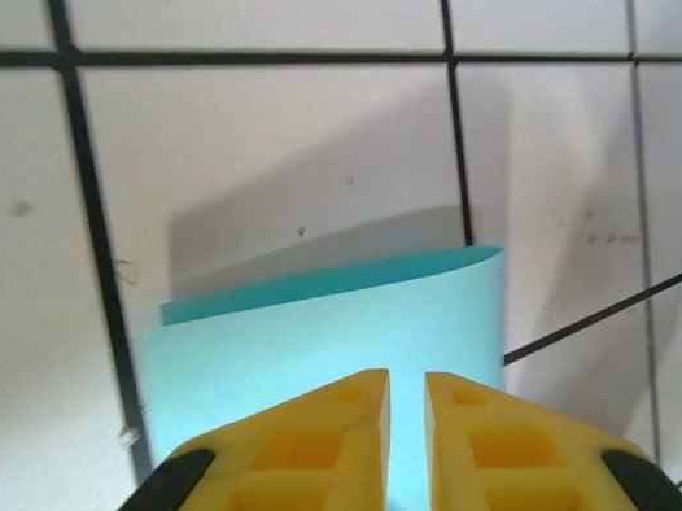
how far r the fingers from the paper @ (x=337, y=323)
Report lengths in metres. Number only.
0.046

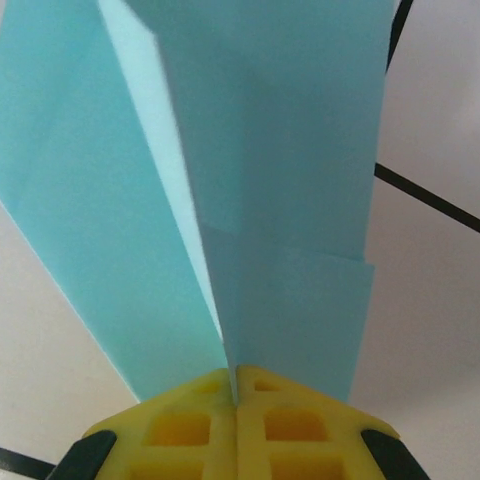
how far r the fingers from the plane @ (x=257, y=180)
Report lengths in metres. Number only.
0.051

